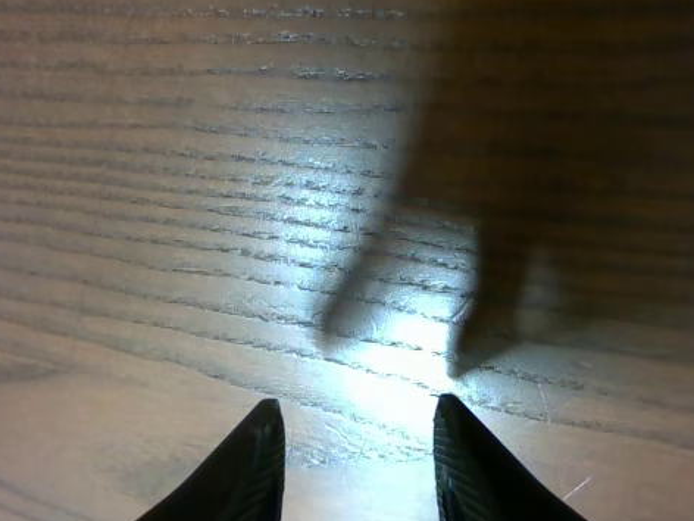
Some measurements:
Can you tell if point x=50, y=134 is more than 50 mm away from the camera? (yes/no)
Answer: Yes
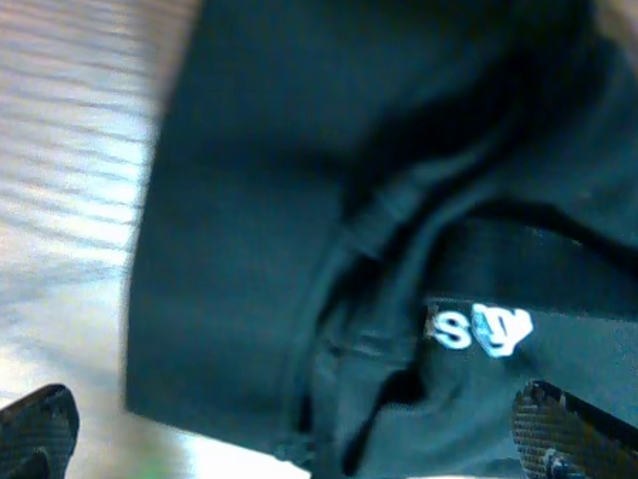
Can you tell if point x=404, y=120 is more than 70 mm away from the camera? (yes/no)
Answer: Yes
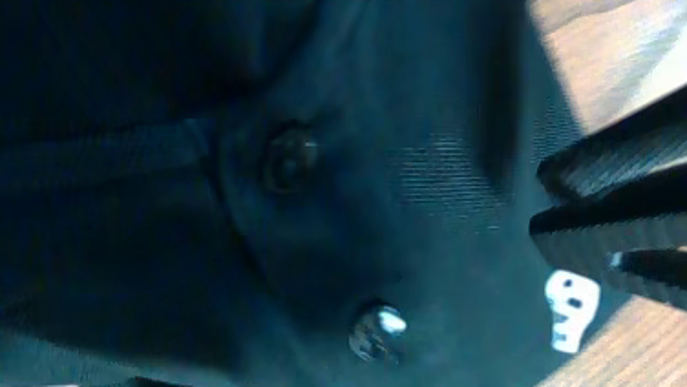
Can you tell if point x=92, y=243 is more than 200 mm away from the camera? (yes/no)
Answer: No
